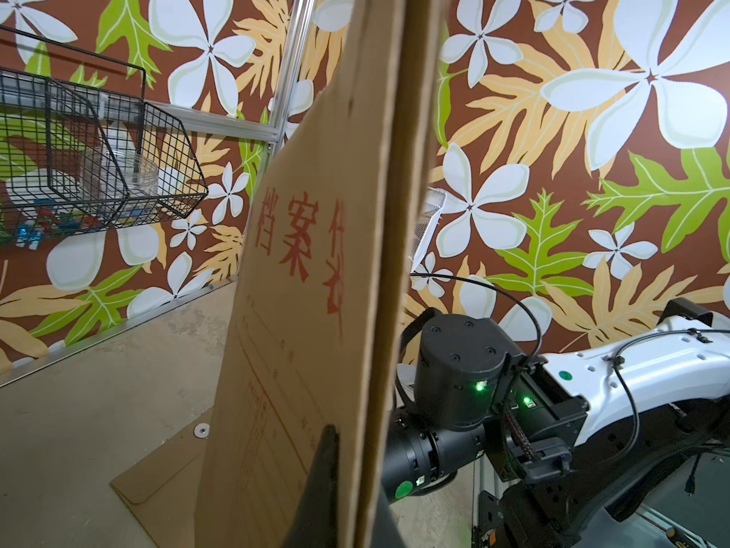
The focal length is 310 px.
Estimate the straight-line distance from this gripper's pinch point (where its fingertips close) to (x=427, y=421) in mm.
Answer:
170

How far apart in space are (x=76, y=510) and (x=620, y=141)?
3.051ft

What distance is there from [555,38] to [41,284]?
3.002ft

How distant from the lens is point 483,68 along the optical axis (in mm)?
587

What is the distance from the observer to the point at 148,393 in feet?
1.595

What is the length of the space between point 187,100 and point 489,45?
556 millimetres

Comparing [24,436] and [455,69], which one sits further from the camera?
[455,69]

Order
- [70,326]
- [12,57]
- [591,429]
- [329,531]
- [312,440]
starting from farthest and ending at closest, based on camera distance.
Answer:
[70,326] → [12,57] → [591,429] → [312,440] → [329,531]

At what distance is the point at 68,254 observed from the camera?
455 mm

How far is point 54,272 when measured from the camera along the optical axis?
450 millimetres

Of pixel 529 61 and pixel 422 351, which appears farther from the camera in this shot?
pixel 529 61

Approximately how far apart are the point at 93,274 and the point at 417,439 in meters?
0.593

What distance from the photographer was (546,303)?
65.9 cm

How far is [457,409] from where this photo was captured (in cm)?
21.8

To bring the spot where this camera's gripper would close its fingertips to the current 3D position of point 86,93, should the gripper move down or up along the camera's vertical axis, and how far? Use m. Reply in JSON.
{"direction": "up", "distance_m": 0.260}

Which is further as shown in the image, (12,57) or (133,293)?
(133,293)

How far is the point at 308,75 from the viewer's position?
715 mm

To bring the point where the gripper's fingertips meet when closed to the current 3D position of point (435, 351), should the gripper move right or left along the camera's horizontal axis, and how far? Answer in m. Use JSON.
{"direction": "right", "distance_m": 0.053}

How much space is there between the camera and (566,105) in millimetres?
560

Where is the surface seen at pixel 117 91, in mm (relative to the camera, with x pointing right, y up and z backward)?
(-359, 246, -415)

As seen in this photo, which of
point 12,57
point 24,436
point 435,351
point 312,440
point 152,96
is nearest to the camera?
point 312,440

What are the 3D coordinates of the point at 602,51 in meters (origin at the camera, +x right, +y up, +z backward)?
(0.387, 0.341, -0.525)

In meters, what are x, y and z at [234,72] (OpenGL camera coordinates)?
(-0.261, 0.374, -0.586)

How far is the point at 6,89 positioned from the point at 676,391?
0.721m

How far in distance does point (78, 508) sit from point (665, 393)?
63.5 centimetres

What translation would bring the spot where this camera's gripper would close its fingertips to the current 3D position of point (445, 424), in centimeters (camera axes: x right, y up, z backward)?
(6.4, -5.2, -13.2)

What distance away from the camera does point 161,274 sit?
647mm
